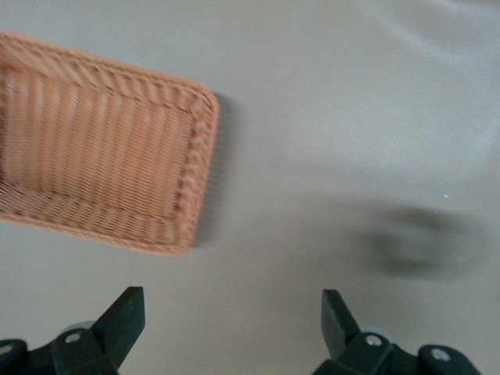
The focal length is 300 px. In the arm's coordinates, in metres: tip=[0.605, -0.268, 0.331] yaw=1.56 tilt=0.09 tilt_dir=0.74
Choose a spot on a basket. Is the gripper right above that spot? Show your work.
Basket: at (205, 156)
Spot straight below the gripper: (233, 197)
Gap right in the image ≈ -0.037 m
Gap up in the image ≈ 0.071 m
Image right, in the arm's axes = (cos(yaw), sin(yaw)) = (cos(1.56), sin(1.56)) = (0.011, 1.000)
Image up, in the arm's axes = (-sin(yaw), cos(yaw)) = (-1.000, 0.011)
Move = gap right * image right + gap up * image up = -0.037 * (0.011, 1.000) + 0.071 * (-1.000, 0.011) = (-0.071, -0.036) m
Goal = tip + move = (0.605, -0.268) + (-0.071, -0.036) = (0.534, -0.304) m
Length of the move = sqrt((-0.071)^2 + (-0.036)^2) = 0.080 m
Lined up (within 0.02 m)? 0.080 >= 0.02, so no
